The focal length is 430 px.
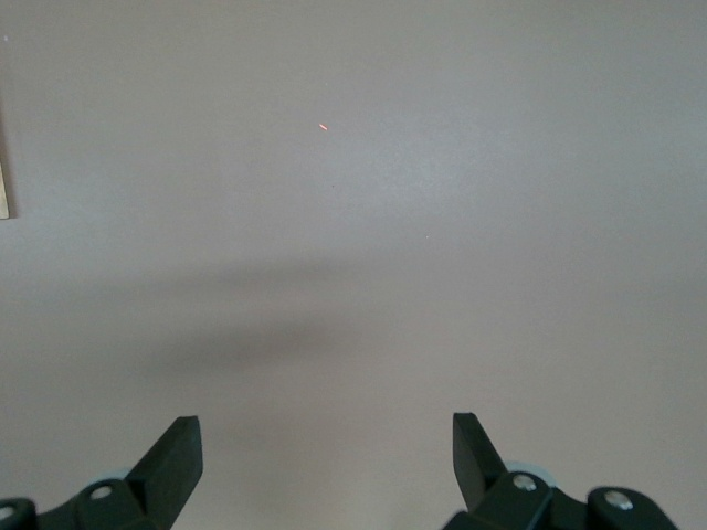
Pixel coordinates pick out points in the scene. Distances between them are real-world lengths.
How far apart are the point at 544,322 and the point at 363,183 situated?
1.022ft

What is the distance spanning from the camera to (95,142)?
21.39 inches

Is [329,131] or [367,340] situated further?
[367,340]

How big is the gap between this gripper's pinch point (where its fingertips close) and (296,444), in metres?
0.485

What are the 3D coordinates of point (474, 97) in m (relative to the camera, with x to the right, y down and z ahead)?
(0.151, -0.217, 0.545)

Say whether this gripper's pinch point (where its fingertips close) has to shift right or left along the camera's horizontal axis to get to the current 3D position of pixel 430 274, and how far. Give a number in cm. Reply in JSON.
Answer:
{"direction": "right", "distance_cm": 11.0}

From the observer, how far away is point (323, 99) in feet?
1.777

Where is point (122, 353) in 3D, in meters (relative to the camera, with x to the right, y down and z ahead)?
(-0.320, 0.119, 0.581)

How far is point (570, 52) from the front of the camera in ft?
1.769

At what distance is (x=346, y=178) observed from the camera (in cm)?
55.6

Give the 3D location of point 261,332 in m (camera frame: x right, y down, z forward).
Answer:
(-0.129, 0.090, 0.581)

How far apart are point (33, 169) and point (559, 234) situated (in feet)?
2.277

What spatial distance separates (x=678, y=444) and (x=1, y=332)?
3.160 feet

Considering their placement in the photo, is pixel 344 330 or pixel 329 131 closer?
pixel 329 131

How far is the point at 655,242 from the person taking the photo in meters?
0.574

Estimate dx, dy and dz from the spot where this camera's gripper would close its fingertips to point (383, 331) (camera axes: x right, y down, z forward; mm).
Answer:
(48, 29, 420)

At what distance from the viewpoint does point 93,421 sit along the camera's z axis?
59.3 cm

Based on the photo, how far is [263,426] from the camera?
0.599 metres

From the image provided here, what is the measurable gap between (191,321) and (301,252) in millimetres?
177

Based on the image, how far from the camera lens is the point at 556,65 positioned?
541mm

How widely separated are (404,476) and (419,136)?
0.475m

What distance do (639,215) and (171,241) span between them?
0.624 m

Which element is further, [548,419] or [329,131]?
[548,419]

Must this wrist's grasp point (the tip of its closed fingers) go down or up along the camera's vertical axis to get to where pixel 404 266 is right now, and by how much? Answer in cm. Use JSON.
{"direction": "up", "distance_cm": 6.0}

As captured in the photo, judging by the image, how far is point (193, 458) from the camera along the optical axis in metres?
0.144
